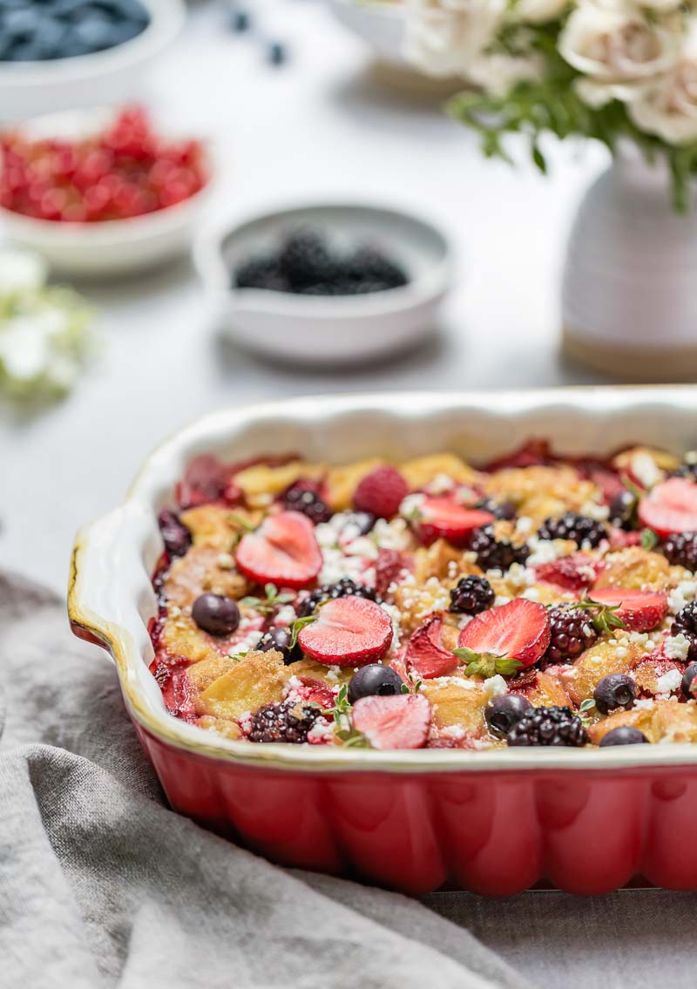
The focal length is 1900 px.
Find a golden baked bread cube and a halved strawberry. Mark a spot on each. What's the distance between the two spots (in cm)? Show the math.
Golden baked bread cube: at (244, 687), depth: about 64.3 cm
Halved strawberry: at (348, 633), depth: about 66.2 cm
Difference in the image plane: about 3.9 cm
Depth difference = 66.2 - 64.3 = 1.9 cm
Total distance = sqrt(difference in the image plane^2 + depth difference^2) = sqrt(3.9^2 + 1.9^2) = 4.3 cm
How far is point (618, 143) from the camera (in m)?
0.810
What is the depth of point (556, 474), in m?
0.741
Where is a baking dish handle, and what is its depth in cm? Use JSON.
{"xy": [111, 576], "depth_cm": 66.4}
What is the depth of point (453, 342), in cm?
93.9
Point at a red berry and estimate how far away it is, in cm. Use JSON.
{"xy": [510, 631], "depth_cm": 65.5}
